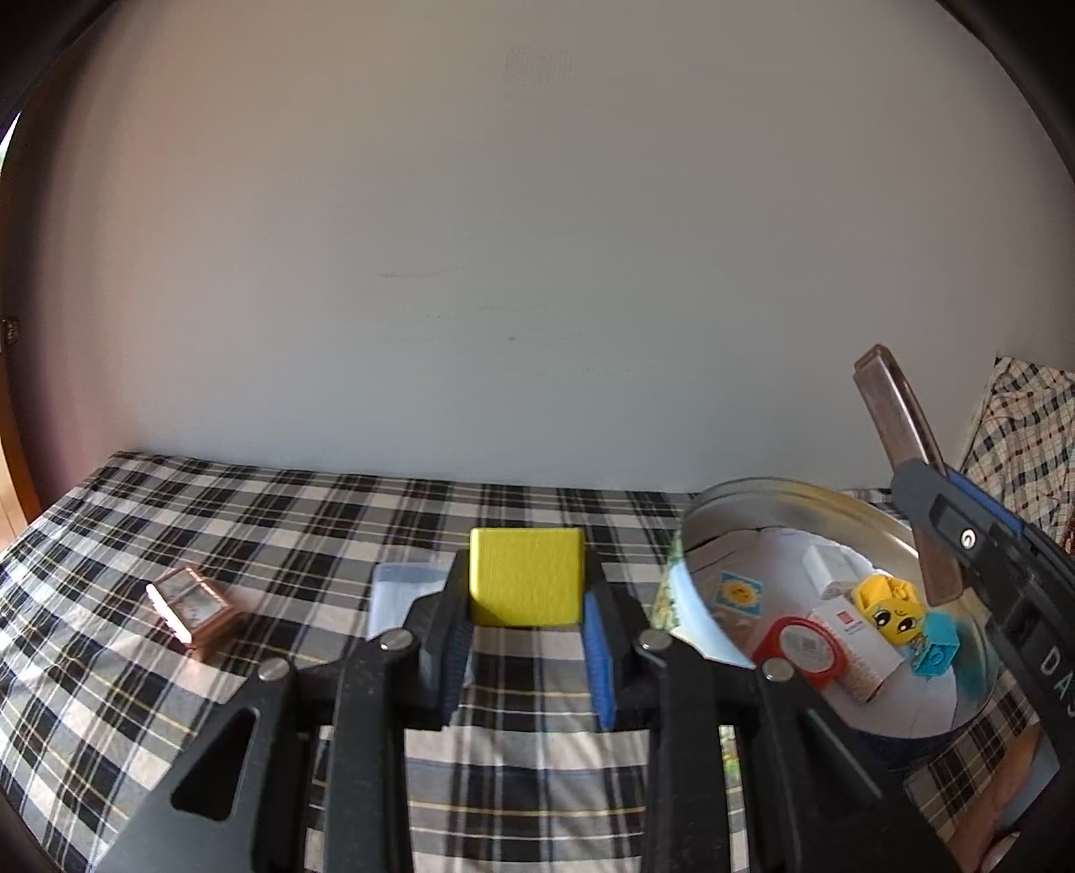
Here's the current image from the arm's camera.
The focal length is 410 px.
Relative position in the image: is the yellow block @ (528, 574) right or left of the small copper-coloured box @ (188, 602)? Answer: right
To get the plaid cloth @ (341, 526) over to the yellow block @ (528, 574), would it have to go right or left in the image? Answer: right
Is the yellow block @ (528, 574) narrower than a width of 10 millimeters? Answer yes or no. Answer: no
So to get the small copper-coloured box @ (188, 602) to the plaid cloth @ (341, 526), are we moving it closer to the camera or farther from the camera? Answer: farther
